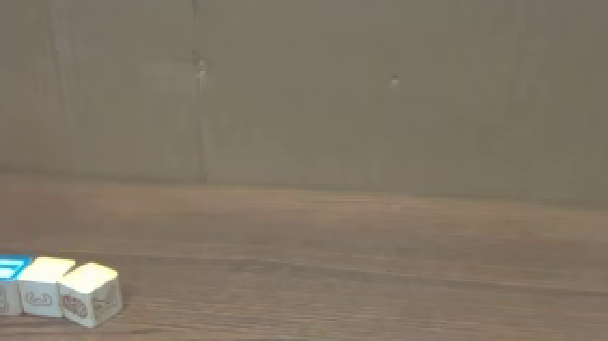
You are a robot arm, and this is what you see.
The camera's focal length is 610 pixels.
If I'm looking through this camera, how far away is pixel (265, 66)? around 60.4 cm
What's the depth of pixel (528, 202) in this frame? around 62.5 cm
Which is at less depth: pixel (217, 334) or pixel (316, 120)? pixel (217, 334)
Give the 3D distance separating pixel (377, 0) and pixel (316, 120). around 13.1 cm
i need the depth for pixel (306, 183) around 64.7 cm
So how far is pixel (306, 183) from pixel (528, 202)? around 23.4 cm
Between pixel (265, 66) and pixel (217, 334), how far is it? around 28.9 cm
